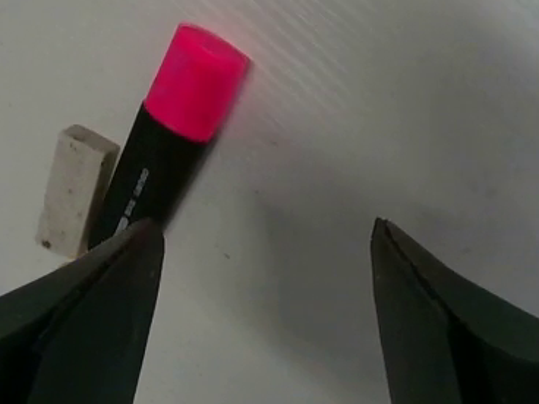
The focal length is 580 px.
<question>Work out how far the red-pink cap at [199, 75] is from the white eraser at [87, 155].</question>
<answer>6.1 cm</answer>
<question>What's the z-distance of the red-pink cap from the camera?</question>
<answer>18.9 cm</answer>
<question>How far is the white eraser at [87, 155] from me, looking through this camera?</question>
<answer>21.7 cm</answer>
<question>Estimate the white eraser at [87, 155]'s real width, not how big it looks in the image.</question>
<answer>2.3 cm</answer>
